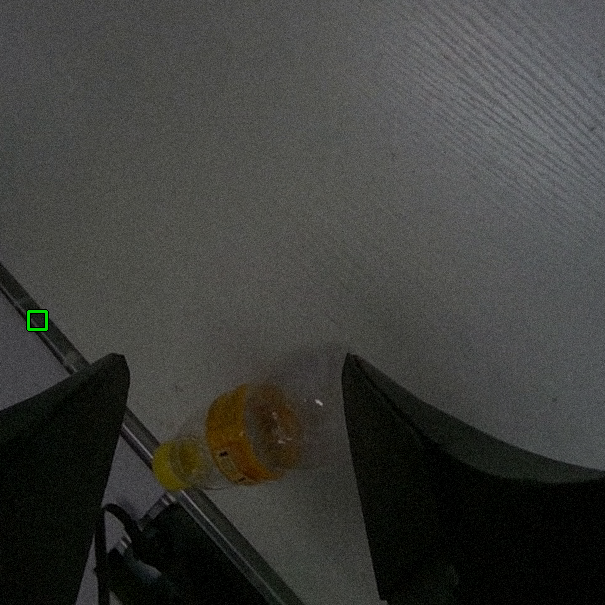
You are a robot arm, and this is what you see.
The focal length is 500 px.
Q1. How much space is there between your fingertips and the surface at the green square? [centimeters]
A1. 28.4 cm

